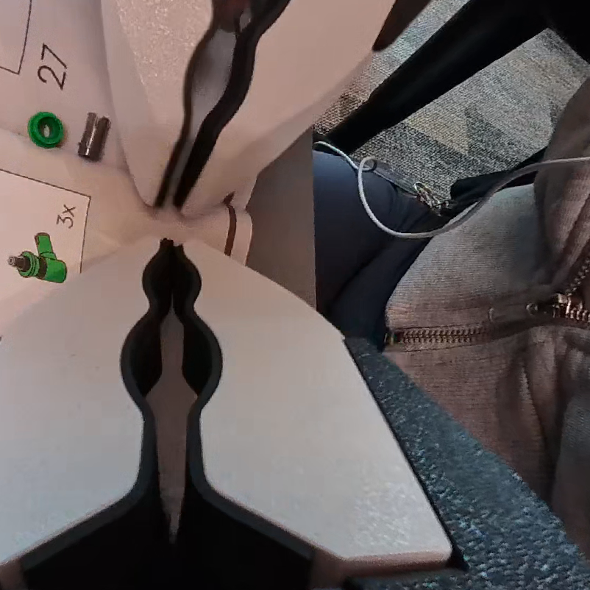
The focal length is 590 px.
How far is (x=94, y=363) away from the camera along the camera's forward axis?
8.7cm

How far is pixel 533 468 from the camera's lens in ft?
0.725

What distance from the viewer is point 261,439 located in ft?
0.259

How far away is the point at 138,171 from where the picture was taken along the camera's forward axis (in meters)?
0.131

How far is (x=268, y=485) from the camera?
0.240 feet

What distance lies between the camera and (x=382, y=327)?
27.6 cm

